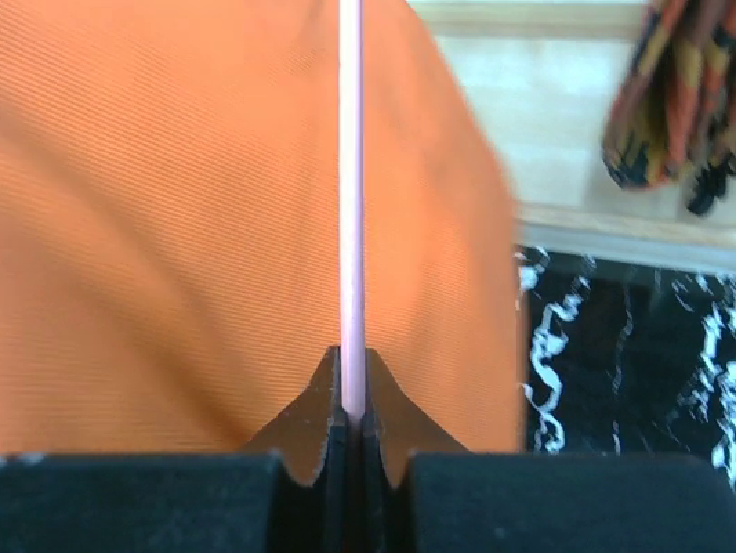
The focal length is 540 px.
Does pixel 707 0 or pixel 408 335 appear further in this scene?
pixel 707 0

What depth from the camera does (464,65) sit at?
0.552 meters

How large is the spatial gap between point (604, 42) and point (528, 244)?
217 mm

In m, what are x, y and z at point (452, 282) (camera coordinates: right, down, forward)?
(0.030, 0.002, 0.196)

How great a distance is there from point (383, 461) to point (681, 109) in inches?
11.69

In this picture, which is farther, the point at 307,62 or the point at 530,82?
the point at 530,82

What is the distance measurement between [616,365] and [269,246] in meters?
0.363

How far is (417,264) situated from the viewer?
0.616ft

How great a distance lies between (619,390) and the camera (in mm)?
418

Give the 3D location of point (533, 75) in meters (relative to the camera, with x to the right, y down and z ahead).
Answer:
(0.160, -0.194, 0.527)

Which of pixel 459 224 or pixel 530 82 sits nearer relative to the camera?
pixel 459 224

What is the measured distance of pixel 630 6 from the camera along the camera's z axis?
479 millimetres

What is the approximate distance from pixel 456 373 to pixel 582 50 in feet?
1.495

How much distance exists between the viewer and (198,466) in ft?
0.109

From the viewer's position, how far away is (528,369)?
44.1 cm

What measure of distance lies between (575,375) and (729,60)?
0.247 metres

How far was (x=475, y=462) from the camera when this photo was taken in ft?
0.110

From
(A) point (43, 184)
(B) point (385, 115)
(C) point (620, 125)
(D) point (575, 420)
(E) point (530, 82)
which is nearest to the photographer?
(A) point (43, 184)

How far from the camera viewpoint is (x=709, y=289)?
0.426 meters

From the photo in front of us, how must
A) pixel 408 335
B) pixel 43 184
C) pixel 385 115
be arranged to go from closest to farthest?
pixel 43 184, pixel 408 335, pixel 385 115

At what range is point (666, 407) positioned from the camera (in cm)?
40.5

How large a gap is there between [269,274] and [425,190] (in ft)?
0.265

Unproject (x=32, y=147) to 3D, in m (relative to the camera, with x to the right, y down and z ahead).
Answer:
(-0.074, -0.029, 0.118)
